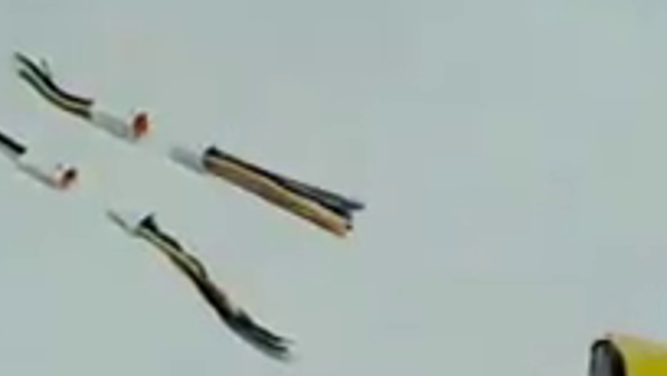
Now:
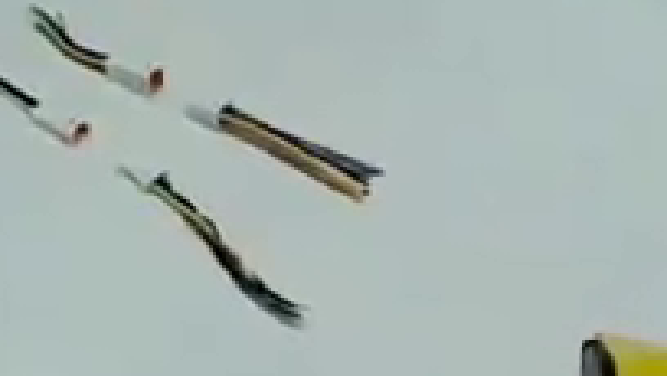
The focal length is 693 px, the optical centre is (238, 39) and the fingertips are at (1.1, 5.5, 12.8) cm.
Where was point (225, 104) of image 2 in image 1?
[209, 146]
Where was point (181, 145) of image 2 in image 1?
[167, 186]
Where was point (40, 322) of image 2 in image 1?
[32, 360]
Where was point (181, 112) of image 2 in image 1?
[166, 155]
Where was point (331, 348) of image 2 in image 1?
out of view
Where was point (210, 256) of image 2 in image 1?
[197, 293]
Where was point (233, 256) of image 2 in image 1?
[220, 293]
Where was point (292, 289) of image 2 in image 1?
[278, 324]
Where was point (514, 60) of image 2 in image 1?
[493, 87]
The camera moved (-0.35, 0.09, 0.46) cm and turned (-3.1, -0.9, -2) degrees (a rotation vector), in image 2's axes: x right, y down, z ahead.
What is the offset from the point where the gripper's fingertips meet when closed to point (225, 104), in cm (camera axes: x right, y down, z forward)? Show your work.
Same point in image 1: (209, 146)
Lens distortion: small
With the camera's turn undone = (209, 146) rotated by (3.1, 0.9, 2) degrees = (217, 107)
Parallax in x = 217 - 225 = -8 px, too small to triangulate
Depth ≈ 28.3 cm
Right of the camera = (x - centre x) · depth / focal length = (225 - 238) · 28.3 / 693 = -0.5 cm
Down from the camera = (y - centre y) · depth / focal length = (104 - 39) · 28.3 / 693 = 2.7 cm
Offset = (right, down, depth) - fingertips = (-0.5, 2.7, 28.3) - (1.1, 5.5, 12.8) = (-1.6, -2.8, 15.5) cm
Between the fingers? no
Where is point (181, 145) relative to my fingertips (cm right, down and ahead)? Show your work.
Same point in image 1: (167, 186)
Lens distortion: small
With the camera's turn undone = (167, 186) rotated by (3.1, 0.9, 2) degrees = (174, 145)
Parallax in x = 174 - 181 = -7 px, too small to triangulate
Depth ≈ 26.5 cm
Right of the camera = (x - centre x) · depth / focal length = (181 - 238) · 26.5 / 693 = -2.2 cm
Down from the camera = (y - centre y) · depth / focal length = (145 - 39) · 26.5 / 693 = 4.1 cm
Offset = (right, down, depth) - fingertips = (-2.2, 4.1, 26.5) - (1.1, 5.5, 12.8) = (-3.3, -1.4, 13.7) cm
Between the fingers? no
